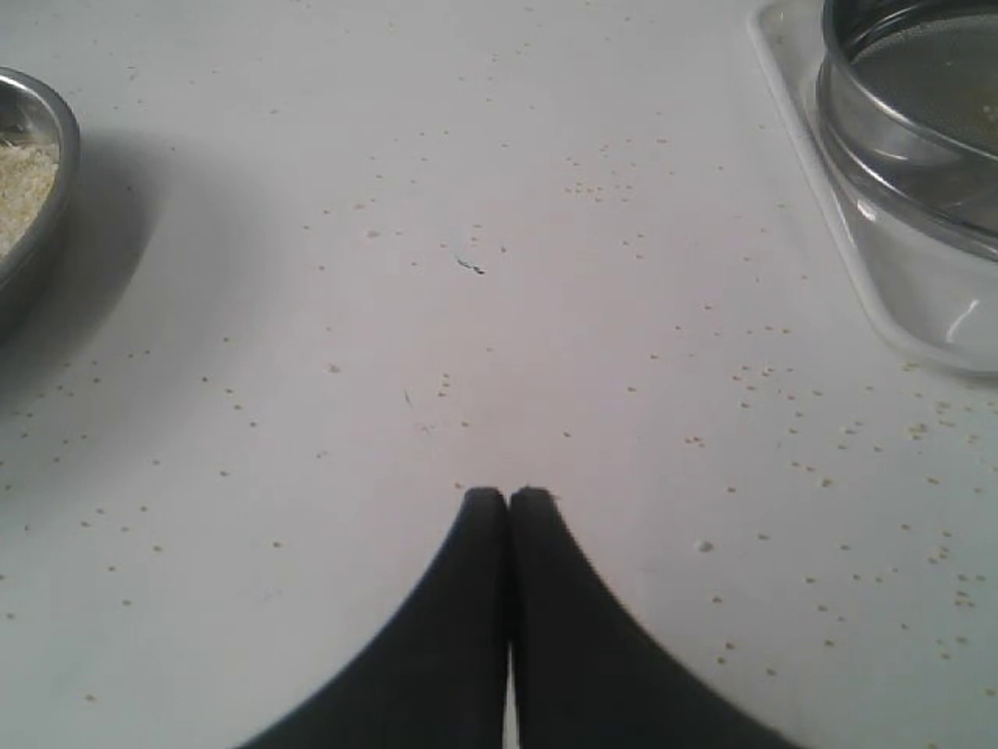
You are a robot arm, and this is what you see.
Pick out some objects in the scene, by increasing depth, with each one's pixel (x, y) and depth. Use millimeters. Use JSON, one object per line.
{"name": "metal bowl", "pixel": [31, 111], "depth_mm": 364}
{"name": "metal bowl", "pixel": [908, 95], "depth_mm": 370}

